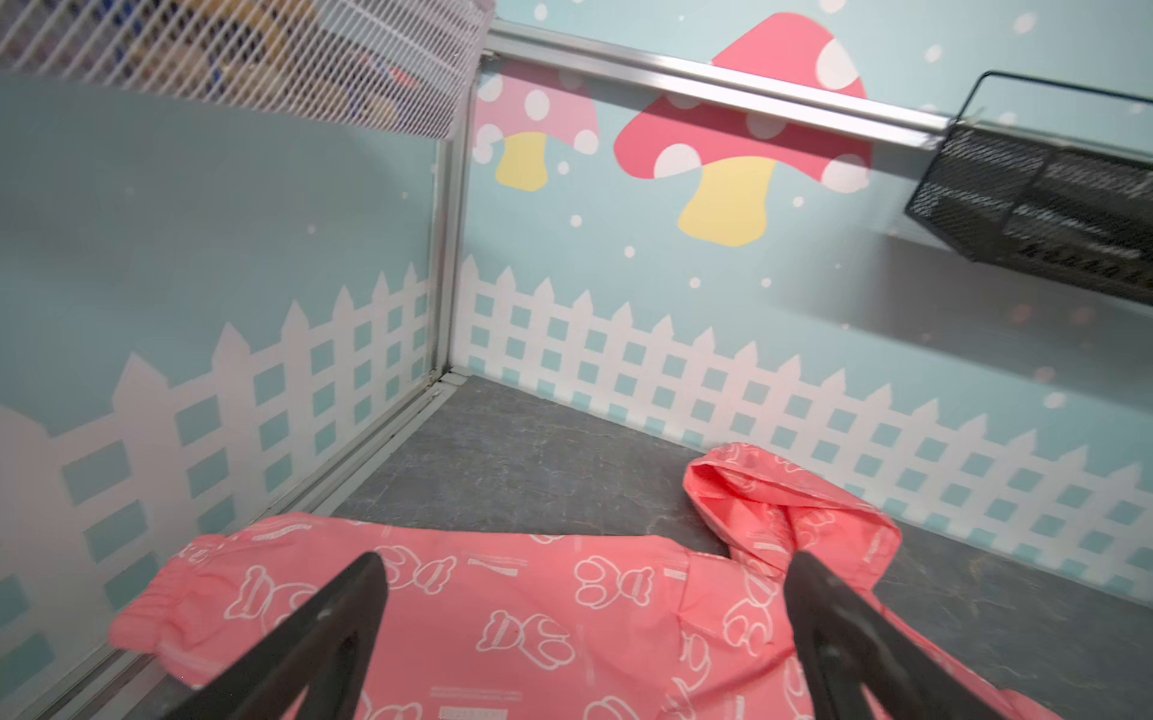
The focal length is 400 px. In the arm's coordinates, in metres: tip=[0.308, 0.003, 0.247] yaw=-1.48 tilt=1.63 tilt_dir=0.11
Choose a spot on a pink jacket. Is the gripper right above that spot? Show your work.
Pink jacket: pixel (499, 623)
Going straight down, the gripper lands: below the picture
Gap right in the picture ~ -0.011 m
Gap up in the picture ~ 0.137 m
Picture right, in the arm's axes = (cos(yaw), sin(yaw)) = (cos(-1.48), sin(-1.48)) = (0.091, -0.996)
Picture up, in the arm's axes = (-sin(yaw), cos(yaw)) = (0.996, 0.091)
Move = gap right * picture right + gap up * picture up = -0.011 * (0.091, -0.996) + 0.137 * (0.996, 0.091) = (0.135, 0.023) m
Target = tip + move = (0.308, 0.003) + (0.135, 0.023) = (0.443, 0.026) m
Distance to move = sqrt(0.135**2 + 0.023**2) = 0.137 m
Lined up (within 0.02 m)? 0.137 >= 0.02, so no
